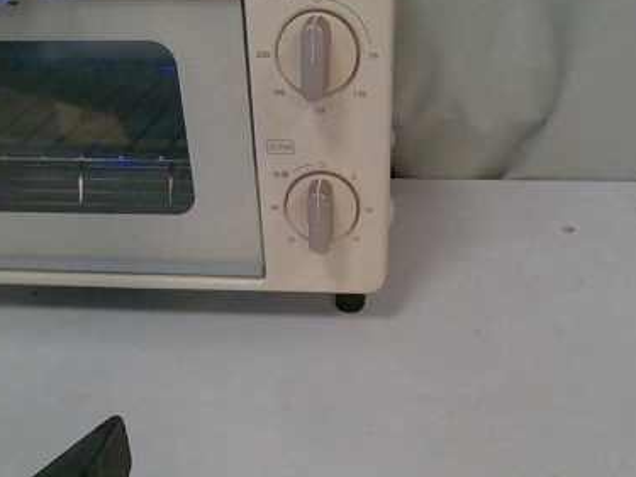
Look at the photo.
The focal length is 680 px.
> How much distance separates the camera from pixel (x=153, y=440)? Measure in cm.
30.3cm.
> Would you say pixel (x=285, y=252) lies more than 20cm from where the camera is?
Yep.
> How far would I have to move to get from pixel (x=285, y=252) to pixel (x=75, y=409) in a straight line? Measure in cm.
12.7cm.
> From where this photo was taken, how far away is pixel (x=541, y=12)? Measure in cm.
47.3cm.
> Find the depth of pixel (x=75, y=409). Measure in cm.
32.0cm.
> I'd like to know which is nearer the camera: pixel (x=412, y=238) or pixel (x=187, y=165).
Pixel (x=187, y=165).
